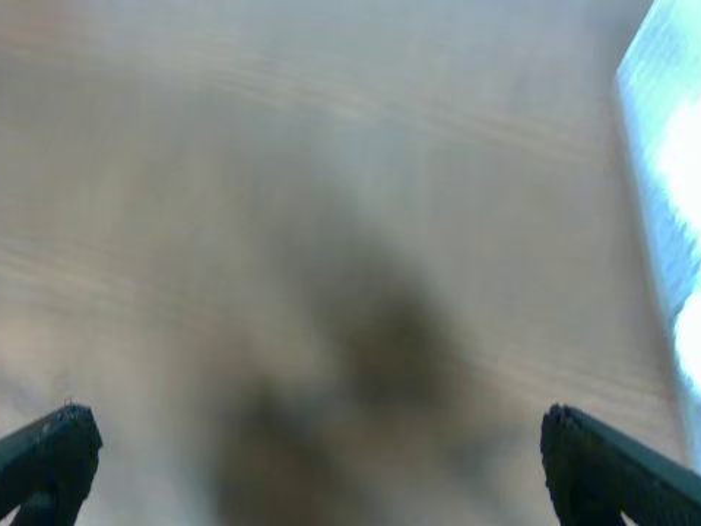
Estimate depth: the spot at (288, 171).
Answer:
Depth: 0.307 meters.
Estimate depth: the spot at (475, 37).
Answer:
Depth: 0.397 meters.
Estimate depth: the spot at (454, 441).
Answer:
Depth: 0.229 meters.
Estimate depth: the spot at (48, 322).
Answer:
Depth: 0.240 meters.
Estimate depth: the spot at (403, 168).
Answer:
Depth: 0.316 meters.
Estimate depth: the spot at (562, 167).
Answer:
Depth: 0.327 meters.
